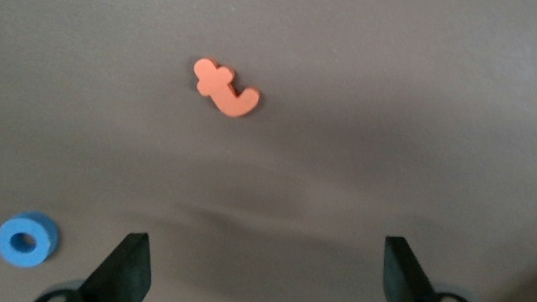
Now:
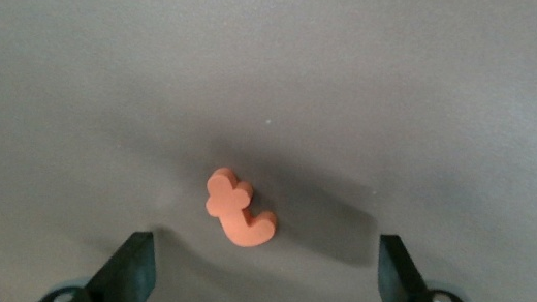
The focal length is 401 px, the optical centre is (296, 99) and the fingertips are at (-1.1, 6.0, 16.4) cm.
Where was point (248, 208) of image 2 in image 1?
[232, 83]
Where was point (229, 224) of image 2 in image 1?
[219, 98]
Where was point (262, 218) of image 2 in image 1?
[246, 90]
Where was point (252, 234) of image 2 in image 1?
[239, 103]
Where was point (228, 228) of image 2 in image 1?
[218, 101]
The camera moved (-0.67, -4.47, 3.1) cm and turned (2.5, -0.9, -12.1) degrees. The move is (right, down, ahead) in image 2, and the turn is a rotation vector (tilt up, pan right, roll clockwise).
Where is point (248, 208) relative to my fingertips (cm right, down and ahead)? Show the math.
Same point in image 1: (232, 83)
Lens distortion: small
Without the rotation = (232, 83) rotated by (-2.5, 0.9, 12.1) degrees = (241, 88)
Disparity in y = 88 - 208 = -120 px
Pixels from centre = 88 - 99 = -11 px
Depth = (focal length * move down - pixels from centre * move ahead) / disparity = (401 * (-4.47) - (-11) * 3.1) / (-120) = (-1792.47 - (-34.1)) / (-120) = -1758.37 / (-120) = 14.7 cm
Right of the camera = (x - centre x) * depth / focal length = (248 - 296) * 14.7 / 401 = -1.8 cm
Down from the camera = (y - centre y) * depth / focal length = (208 - 99) * 14.7 / 401 = 4.0 cm
Offset = (right, down, depth) - fingertips = (-1.8, 4.0, 14.7) - (-1.1, 6.0, 16.4) = (-0.7, -2.0, -1.7) cm
Between the fingers? no
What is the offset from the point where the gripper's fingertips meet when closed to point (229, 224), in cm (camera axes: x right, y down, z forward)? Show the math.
Same point in image 1: (219, 98)
Lens distortion: small
Without the rotation = (219, 98) rotated by (-2.5, 0.9, 12.1) degrees = (226, 100)
Disparity in y = 100 - 224 = -124 px
Pixels from centre = 100 - 99 = 1 px
Depth = (focal length * move down - pixels from centre * move ahead) / disparity = (401 * (-4.47) - 1 * 3.1) / (-124) = (-1792.47 - 3.1) / (-124) = -1795.57 / (-124) = 14.5 cm
Right of the camera = (x - centre x) * depth / focal length = (229 - 296) * 14.5 / 401 = -2.4 cm
Down from the camera = (y - centre y) * depth / focal length = (224 - 99) * 14.5 / 401 = 4.5 cm
Offset = (right, down, depth) - fingertips = (-2.4, 4.5, 14.5) - (-1.1, 6.0, 16.4) = (-1.3, -1.5, -1.9) cm
Between the fingers? maybe
